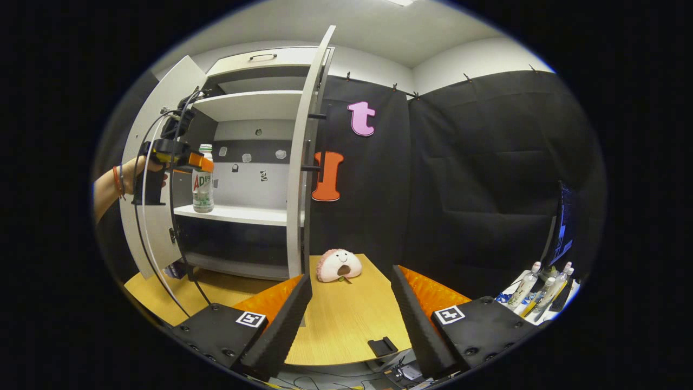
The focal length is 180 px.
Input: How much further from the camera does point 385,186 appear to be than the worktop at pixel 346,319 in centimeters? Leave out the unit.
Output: 61.5
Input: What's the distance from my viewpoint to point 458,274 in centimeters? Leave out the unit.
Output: 79.2
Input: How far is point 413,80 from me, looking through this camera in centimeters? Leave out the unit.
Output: 159.0
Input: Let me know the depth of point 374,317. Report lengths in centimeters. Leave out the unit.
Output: 47.3
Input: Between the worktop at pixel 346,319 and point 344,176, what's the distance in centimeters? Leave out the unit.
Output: 81.8
